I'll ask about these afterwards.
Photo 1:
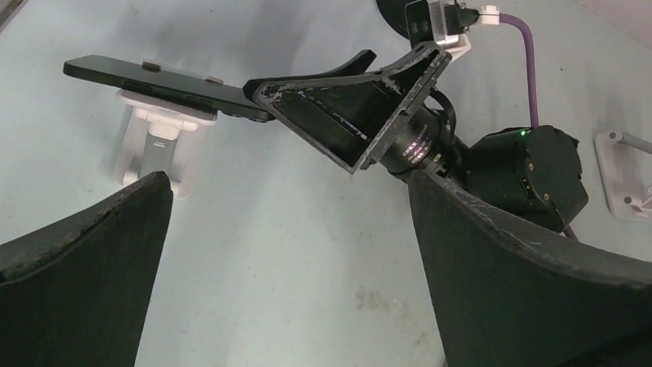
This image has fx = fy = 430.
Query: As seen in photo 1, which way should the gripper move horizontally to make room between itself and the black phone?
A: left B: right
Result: B: right
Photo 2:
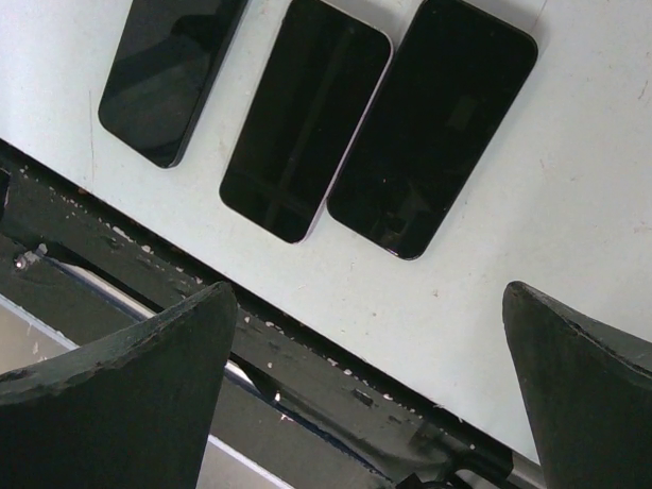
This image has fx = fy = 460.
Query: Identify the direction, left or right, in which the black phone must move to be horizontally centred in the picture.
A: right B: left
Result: A: right
